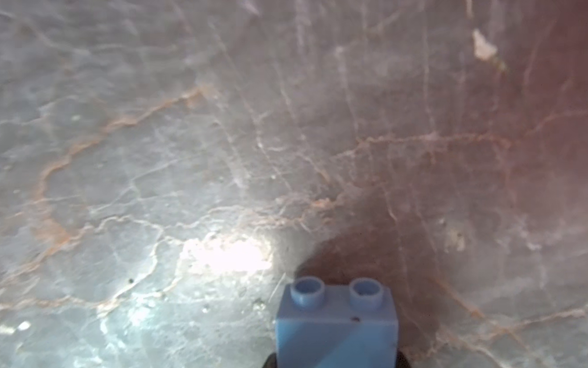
(1) Please tell me the depth of the point at (534,186) as seen from the camera. Spell it out.
Solution: Eight centimetres.
(2) How long would a straight line from the point at (116,354) to the point at (290,41) be? Spell it out.
Solution: Twelve centimetres.
(3) i need the depth for the point at (428,288)
Spell it out.
Solution: Nine centimetres.
